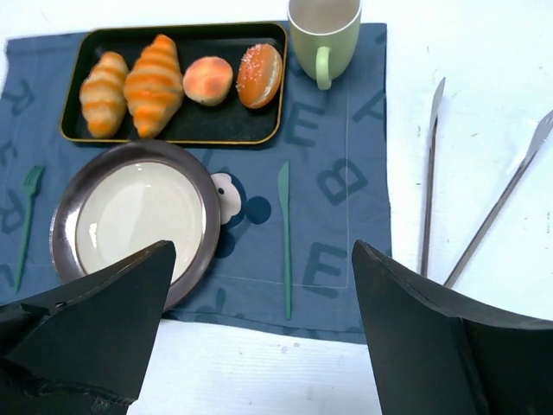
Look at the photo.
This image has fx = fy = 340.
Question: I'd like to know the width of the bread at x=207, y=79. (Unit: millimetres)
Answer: My estimate is 65 millimetres.

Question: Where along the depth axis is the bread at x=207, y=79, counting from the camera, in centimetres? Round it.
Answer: Roughly 43 centimetres from the viewpoint.

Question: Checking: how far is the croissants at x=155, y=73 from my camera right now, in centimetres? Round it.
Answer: 43 centimetres or so.

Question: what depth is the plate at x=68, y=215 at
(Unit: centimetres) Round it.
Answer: Looks like 43 centimetres.

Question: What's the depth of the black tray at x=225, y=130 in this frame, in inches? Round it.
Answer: Estimated at 18 inches.

